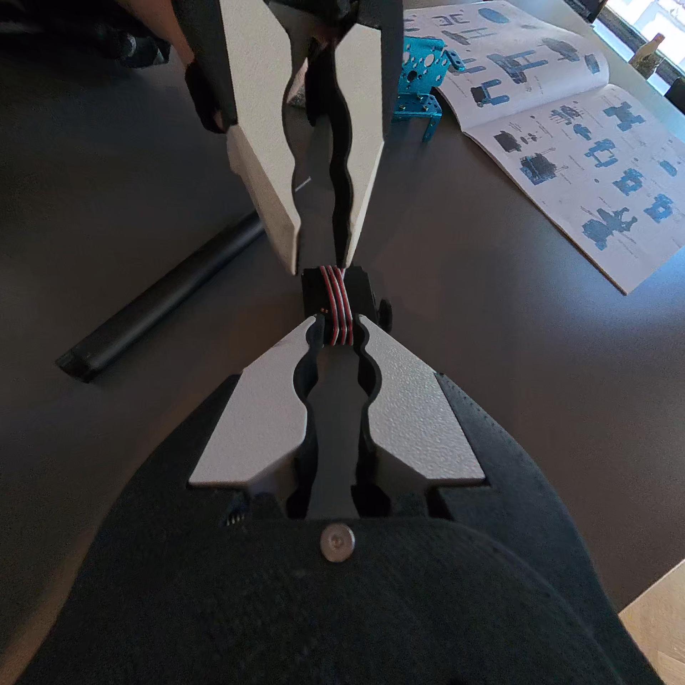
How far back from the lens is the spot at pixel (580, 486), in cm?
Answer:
16.9 cm
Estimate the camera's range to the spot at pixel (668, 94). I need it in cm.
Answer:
98.6 cm
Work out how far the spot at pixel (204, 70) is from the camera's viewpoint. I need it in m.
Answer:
0.104 m
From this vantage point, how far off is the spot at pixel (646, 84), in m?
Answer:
0.398 m
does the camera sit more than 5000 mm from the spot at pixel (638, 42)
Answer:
Nope
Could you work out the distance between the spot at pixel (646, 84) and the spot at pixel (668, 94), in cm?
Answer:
103.6 cm
